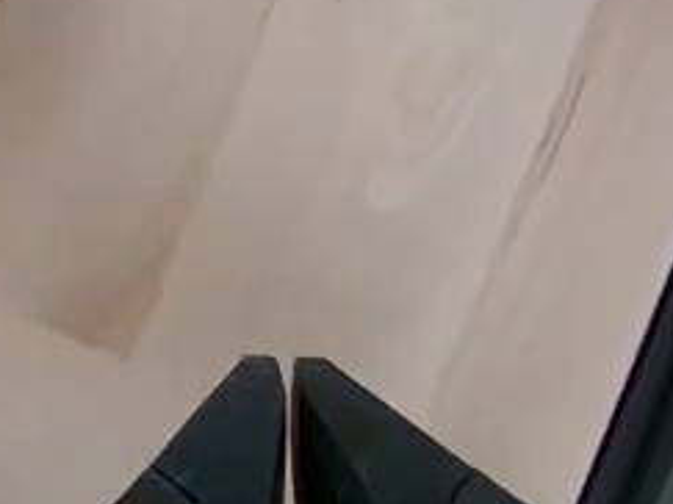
- camera depth of the spot at pixel (497,245): 11 inches
- the spot at pixel (635,145) distance to camera: 11 inches
- depth to the spot at pixel (314,162): 11 inches
